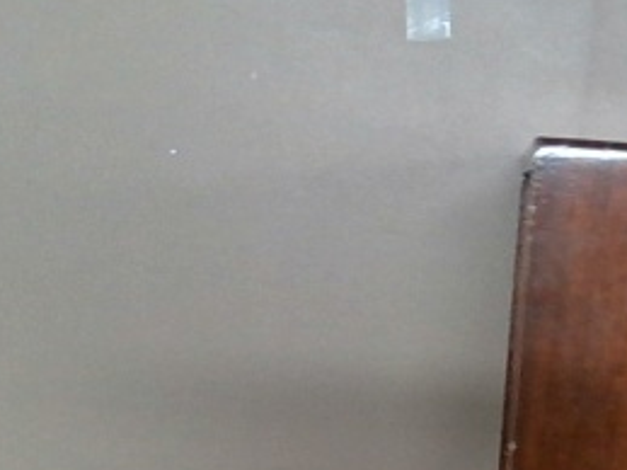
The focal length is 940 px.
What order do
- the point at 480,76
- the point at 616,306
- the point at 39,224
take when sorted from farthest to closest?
the point at 39,224
the point at 480,76
the point at 616,306

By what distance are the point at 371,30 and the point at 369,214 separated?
0.103 metres

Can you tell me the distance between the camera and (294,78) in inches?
21.82

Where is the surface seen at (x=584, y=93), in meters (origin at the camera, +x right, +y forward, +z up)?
(0.154, 0.525, 0.081)

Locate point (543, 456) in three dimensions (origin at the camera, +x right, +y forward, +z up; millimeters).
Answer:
(84, 333, -82)

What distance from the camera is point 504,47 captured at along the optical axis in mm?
532

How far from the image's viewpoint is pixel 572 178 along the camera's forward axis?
32.7 cm

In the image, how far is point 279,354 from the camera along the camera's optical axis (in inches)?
22.18

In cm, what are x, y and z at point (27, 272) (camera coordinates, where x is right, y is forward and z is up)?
(-16.5, 58.8, -2.4)

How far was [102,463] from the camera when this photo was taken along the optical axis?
0.586 metres

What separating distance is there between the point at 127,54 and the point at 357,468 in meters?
0.274

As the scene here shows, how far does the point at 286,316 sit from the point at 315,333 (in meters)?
0.020

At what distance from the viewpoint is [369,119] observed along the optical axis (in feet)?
1.797

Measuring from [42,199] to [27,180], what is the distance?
1.4 cm

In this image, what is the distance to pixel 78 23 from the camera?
0.575m

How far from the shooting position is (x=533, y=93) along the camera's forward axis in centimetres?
53.0

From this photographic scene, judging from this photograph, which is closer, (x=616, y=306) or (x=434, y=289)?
(x=616, y=306)

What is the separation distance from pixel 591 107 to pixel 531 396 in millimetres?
245

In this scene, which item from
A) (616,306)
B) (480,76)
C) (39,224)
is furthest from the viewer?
(39,224)

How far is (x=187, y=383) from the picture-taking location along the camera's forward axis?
0.575m

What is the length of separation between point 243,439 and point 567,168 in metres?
0.312
